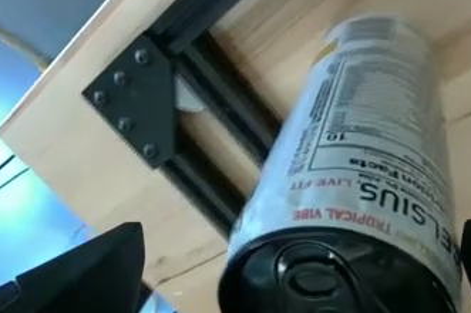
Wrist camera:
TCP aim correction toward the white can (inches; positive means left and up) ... [-0.2, -0.1]
